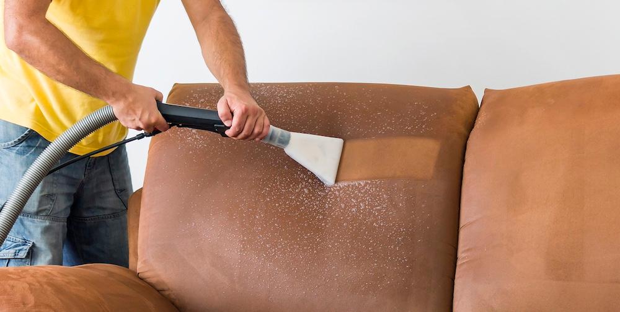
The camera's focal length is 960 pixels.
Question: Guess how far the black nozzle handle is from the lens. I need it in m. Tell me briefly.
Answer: 1.7m or so.

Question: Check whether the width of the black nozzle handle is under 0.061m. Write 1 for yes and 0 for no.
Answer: 1

